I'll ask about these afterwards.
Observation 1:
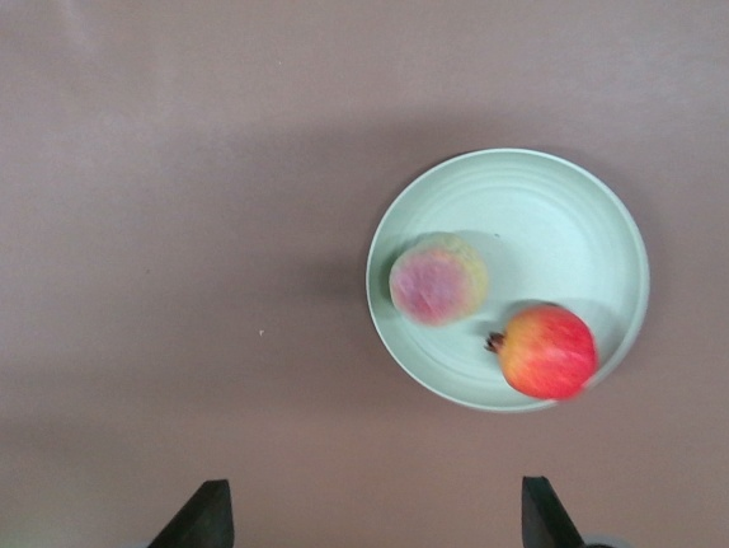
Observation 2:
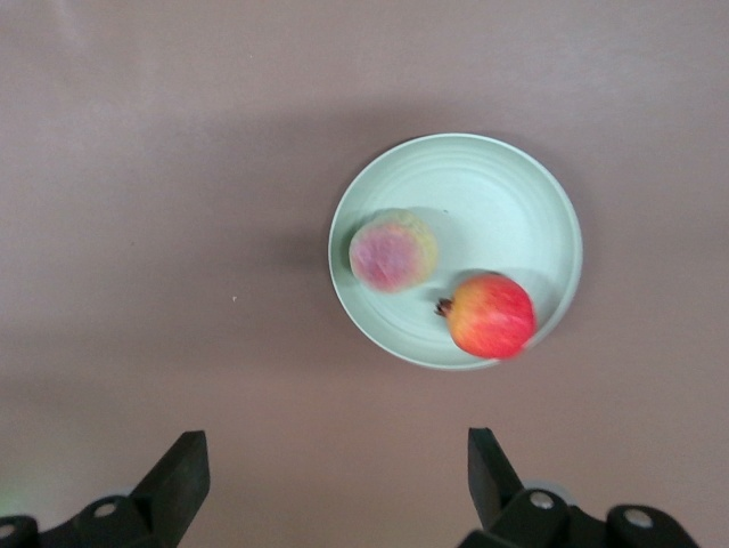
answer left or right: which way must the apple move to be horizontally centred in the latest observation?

Left

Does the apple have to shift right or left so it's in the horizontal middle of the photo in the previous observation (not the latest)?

Left

